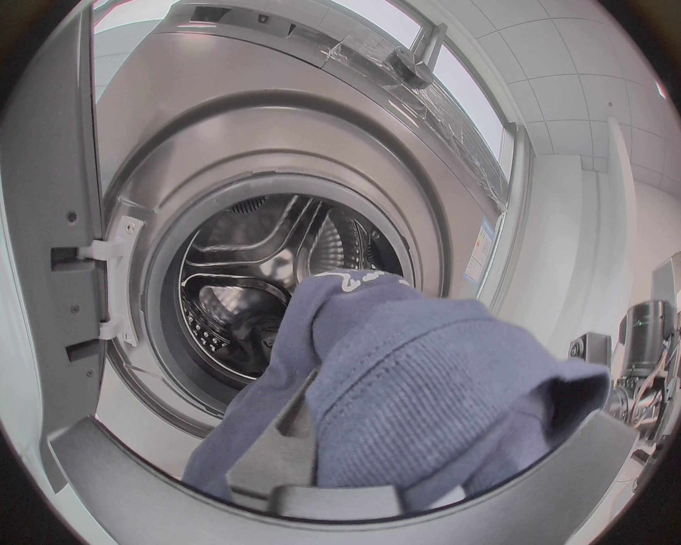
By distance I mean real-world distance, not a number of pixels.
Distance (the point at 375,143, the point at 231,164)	5 inches
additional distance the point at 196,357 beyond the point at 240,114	3 inches
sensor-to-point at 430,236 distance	9 inches
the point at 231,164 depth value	5 inches
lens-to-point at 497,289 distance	59 inches
